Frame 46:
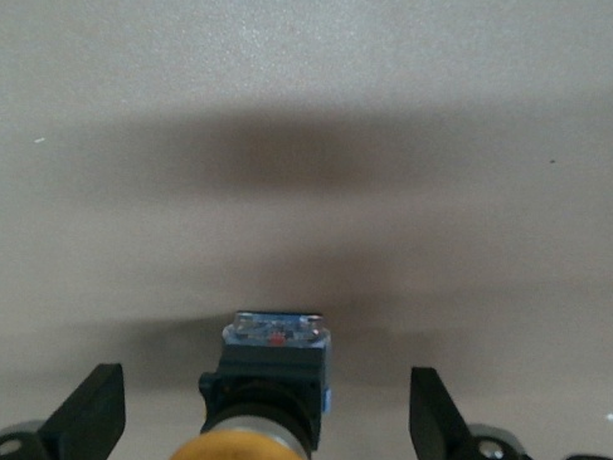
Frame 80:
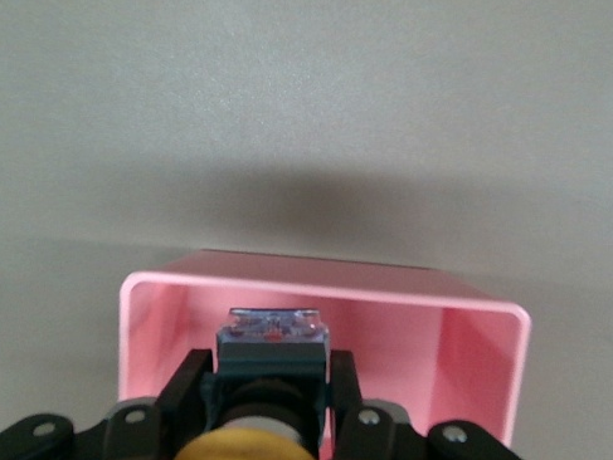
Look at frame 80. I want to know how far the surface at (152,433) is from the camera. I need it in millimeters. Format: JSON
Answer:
{"result_mm": 111}
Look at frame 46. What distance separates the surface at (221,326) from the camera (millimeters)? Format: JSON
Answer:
{"result_mm": 186}
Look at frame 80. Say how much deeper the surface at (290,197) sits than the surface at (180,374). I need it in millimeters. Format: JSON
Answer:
{"result_mm": 95}
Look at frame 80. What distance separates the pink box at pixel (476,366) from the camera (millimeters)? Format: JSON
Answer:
{"result_mm": 211}
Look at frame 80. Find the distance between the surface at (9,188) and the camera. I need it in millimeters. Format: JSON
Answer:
{"result_mm": 234}
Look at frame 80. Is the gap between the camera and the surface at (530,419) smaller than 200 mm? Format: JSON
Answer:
{"result": false}
